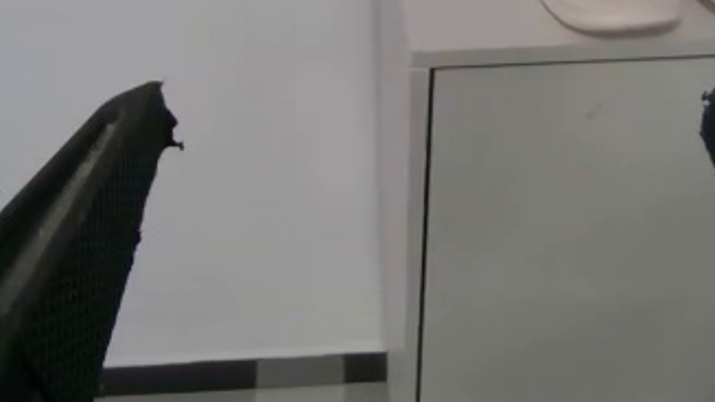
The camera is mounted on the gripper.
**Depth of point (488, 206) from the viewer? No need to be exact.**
44 centimeters or so.

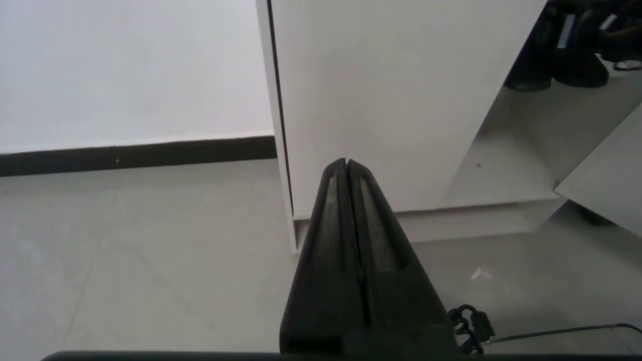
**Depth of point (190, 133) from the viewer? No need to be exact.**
74 centimeters or so.

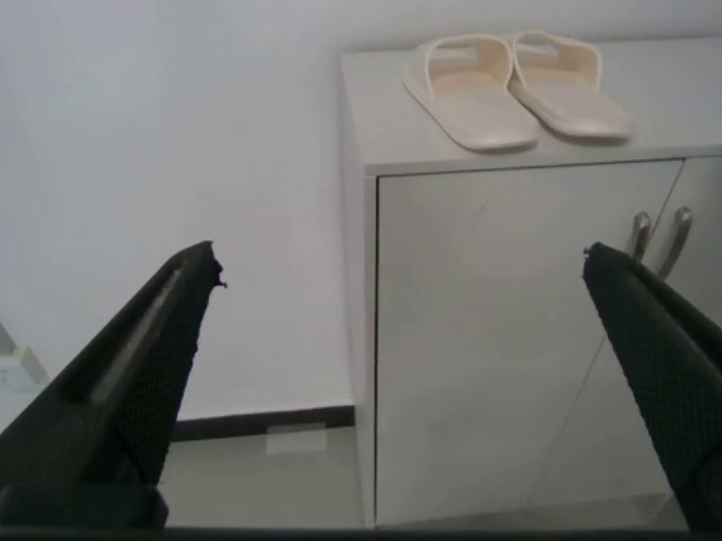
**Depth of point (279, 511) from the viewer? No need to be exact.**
97 centimeters or so.

